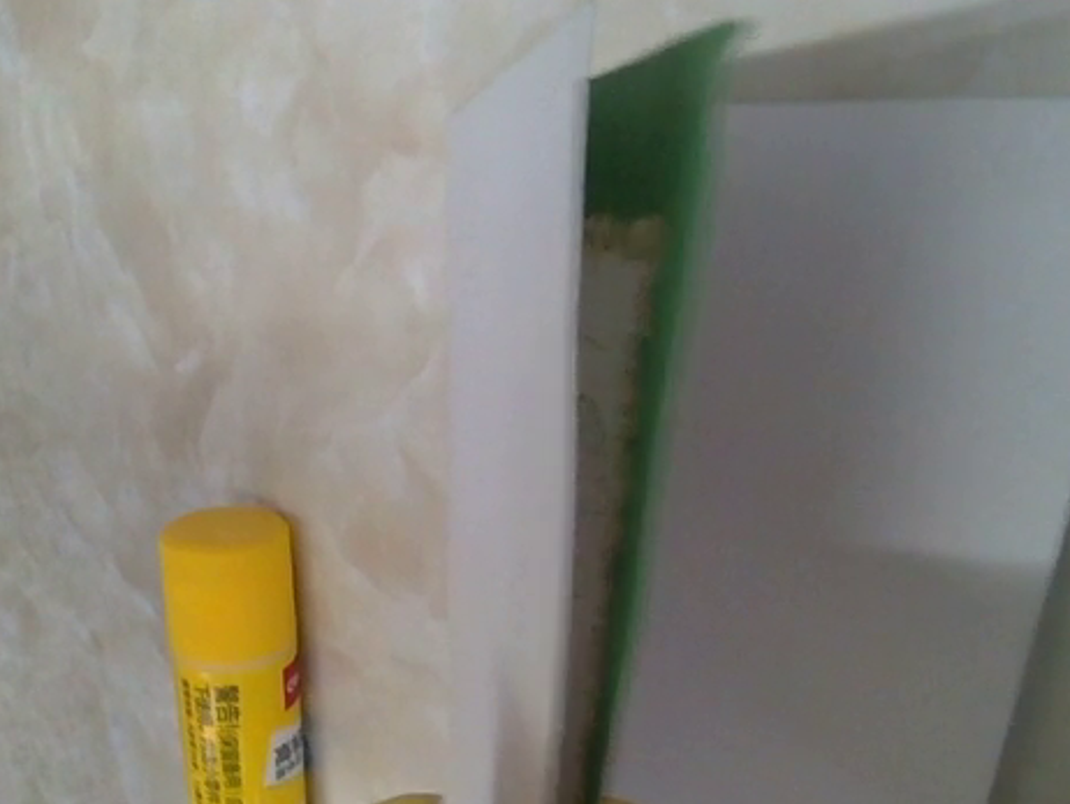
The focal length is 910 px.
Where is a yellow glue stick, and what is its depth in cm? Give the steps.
Position in the image: (228, 554)
Endpoints: (176, 690), (298, 680)
Size in pixels = √((298 - 176)² + (690 - 680)²) = 122 px
Physical size ≈ 2.4 cm
Distance = focal length · physical size / size in pixels = 910 · 2.4 / 122 = 17.9 cm
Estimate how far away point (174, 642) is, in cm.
18.1
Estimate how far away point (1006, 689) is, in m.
0.089
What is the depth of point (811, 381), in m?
0.098
